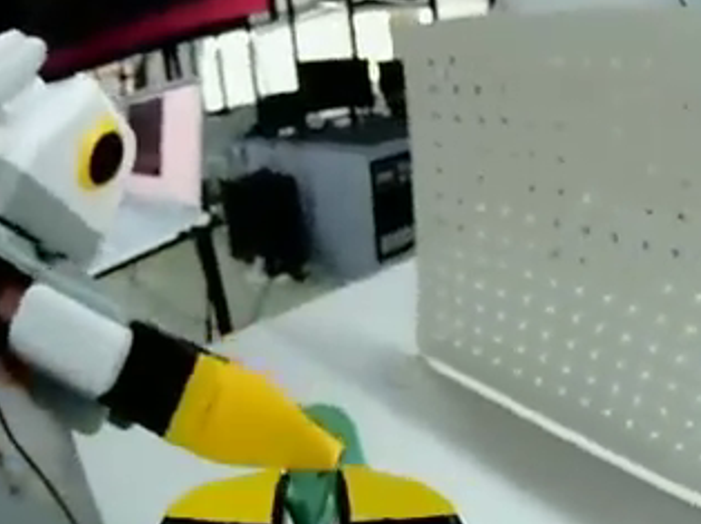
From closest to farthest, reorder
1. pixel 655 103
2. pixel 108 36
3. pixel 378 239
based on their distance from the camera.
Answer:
1. pixel 655 103
2. pixel 108 36
3. pixel 378 239

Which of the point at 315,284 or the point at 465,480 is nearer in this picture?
the point at 465,480

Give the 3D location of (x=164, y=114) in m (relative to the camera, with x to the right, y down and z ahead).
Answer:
(-0.345, -0.276, 0.807)

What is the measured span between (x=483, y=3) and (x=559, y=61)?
3626mm

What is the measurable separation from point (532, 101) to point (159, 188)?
2.337 feet

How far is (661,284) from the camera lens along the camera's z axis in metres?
0.29

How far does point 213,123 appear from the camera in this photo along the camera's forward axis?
4809 mm

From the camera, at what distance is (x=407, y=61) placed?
0.43 m

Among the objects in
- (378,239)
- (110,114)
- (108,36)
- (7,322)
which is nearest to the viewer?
(7,322)

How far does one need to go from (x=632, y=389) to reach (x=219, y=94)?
18.068 feet

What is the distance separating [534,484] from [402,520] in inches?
13.61

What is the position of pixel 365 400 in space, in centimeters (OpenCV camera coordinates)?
(1.7, 14.8, 49.3)

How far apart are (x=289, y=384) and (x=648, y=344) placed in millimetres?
378

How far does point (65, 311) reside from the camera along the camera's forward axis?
4.19 inches

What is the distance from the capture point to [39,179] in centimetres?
12.9

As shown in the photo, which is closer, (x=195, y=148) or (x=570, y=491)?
(x=570, y=491)

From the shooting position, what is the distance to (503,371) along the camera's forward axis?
452 mm

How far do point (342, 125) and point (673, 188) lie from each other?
2824 millimetres

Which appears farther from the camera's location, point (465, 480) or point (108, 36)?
point (108, 36)

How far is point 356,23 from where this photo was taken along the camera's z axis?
4.25 meters

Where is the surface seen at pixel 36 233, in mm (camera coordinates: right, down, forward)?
(-109, -10, 139)

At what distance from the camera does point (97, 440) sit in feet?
1.43

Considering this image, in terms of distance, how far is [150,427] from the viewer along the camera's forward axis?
0.11 m
